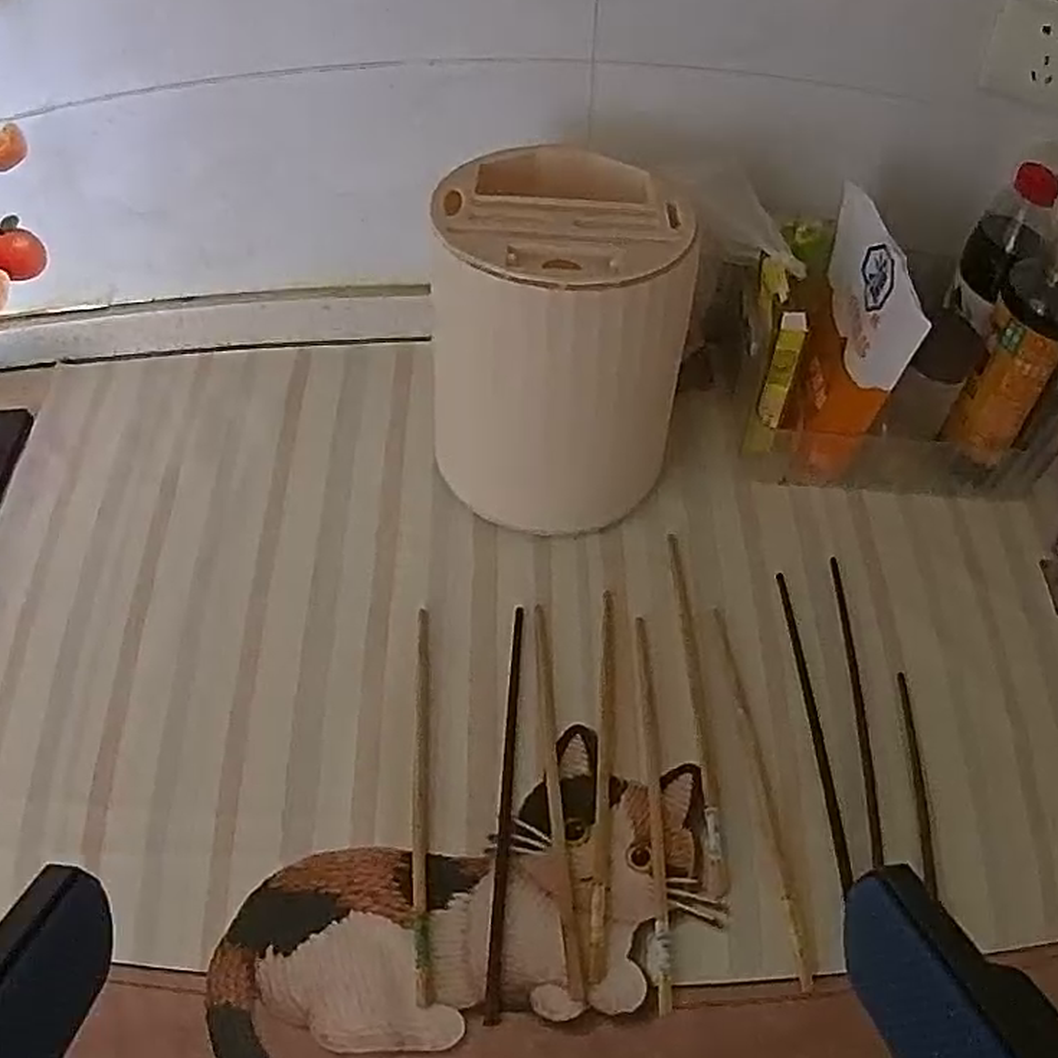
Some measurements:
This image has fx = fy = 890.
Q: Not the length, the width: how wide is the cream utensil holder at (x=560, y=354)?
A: Approximately 5.4in.
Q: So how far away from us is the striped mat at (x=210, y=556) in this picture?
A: Around 21.3in.
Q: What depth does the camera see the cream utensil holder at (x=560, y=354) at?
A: The depth is 16.4in.
